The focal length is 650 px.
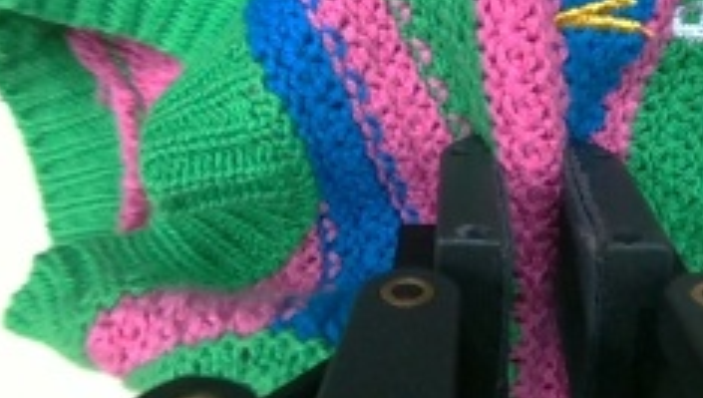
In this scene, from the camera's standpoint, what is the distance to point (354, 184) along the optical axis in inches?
4.33

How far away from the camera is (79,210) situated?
0.417ft

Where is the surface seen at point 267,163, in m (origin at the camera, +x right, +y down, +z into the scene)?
(-0.013, -0.006, 0.105)

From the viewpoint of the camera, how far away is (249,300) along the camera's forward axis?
0.11 meters

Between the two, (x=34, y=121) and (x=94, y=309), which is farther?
(x=34, y=121)

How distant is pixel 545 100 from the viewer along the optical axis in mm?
94

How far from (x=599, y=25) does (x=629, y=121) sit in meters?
0.02

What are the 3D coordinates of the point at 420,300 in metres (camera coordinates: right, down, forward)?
(0.008, 0.011, 0.071)

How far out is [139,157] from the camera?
12.4 cm

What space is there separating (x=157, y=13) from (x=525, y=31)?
67 millimetres

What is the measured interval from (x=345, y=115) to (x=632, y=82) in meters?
0.05

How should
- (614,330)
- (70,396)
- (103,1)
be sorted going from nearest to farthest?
(614,330) → (103,1) → (70,396)

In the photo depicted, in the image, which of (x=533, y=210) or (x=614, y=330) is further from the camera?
(x=533, y=210)

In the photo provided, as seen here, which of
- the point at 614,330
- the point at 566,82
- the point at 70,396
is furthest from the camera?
the point at 70,396

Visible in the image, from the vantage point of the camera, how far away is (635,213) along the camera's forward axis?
77 millimetres

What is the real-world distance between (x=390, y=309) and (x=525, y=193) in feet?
0.12

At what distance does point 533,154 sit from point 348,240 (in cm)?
3.5

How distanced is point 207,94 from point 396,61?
1.21 inches

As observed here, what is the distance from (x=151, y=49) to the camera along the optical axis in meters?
0.13

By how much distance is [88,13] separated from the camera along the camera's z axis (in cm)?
12.0

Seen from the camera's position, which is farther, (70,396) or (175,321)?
(70,396)

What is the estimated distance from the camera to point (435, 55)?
9.9 cm

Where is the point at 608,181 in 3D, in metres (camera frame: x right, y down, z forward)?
(0.035, -0.002, 0.085)
